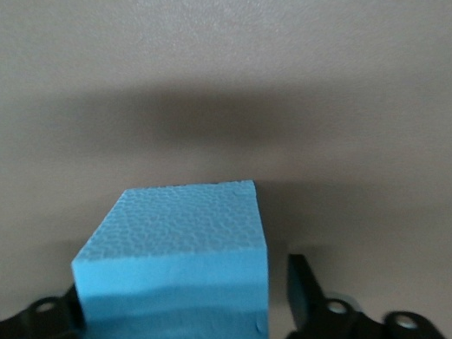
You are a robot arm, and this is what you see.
Q: how far are the fingertips from the sky-blue block? Give it in centimetres. Leave out the unit. 7
